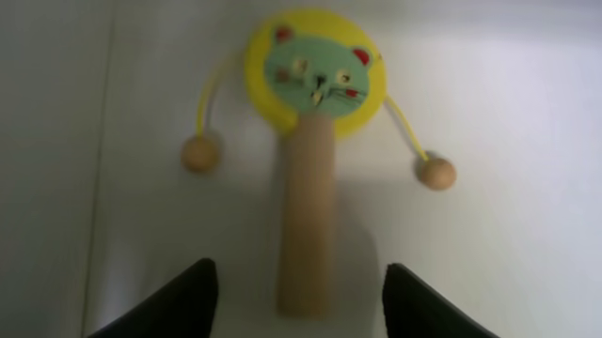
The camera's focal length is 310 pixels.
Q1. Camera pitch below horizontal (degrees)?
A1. 76

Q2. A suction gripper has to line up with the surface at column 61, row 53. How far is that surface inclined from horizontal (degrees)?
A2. 0

